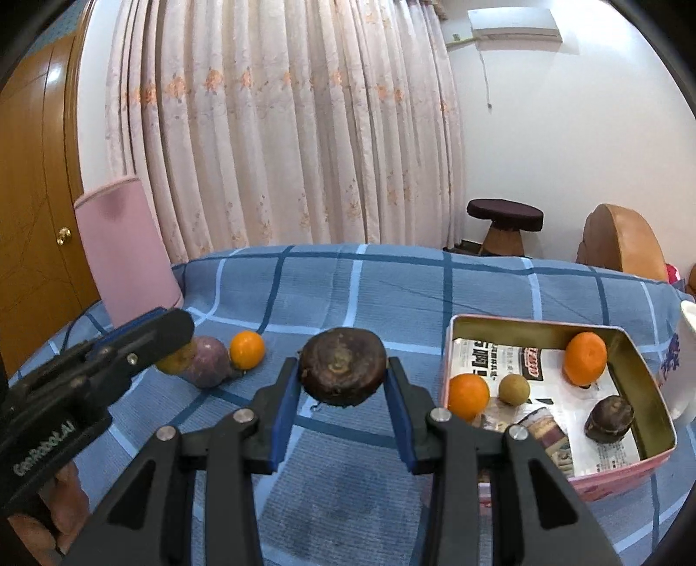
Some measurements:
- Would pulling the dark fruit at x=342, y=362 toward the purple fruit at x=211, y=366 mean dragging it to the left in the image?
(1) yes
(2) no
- 1
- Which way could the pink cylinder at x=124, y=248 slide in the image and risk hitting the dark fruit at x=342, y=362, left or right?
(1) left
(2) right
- 2
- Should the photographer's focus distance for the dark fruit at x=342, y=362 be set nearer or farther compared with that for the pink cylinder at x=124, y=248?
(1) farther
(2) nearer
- 2
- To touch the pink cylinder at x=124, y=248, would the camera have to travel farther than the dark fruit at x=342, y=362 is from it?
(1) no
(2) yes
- 2
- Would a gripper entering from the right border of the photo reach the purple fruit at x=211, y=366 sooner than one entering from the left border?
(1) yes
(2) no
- 2
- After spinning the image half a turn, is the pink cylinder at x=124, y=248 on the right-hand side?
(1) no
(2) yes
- 2
